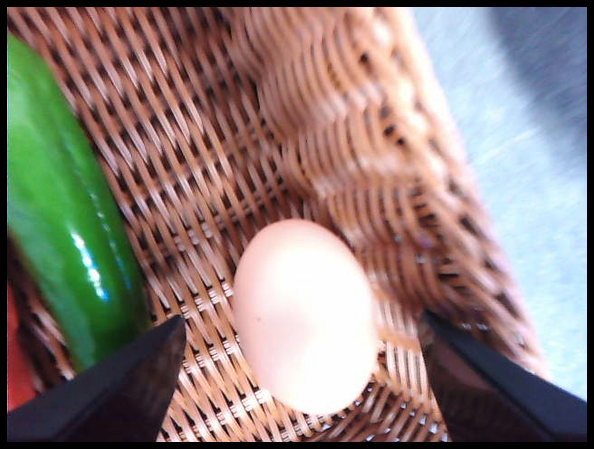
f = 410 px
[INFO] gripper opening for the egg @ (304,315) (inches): 2
